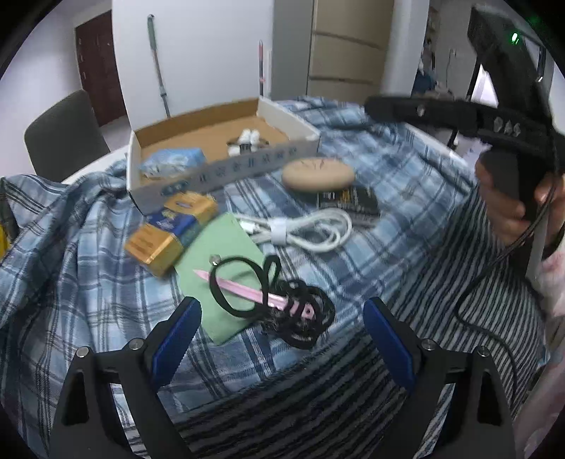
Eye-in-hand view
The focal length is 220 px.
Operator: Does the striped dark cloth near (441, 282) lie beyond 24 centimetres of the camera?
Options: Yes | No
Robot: No
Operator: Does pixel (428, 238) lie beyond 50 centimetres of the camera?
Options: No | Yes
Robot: No
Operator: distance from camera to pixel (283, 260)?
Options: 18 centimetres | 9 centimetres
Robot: 18 centimetres
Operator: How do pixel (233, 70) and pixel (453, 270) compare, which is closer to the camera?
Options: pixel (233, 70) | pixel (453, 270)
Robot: pixel (453, 270)
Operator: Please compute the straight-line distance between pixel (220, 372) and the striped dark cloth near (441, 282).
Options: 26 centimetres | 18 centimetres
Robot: 18 centimetres
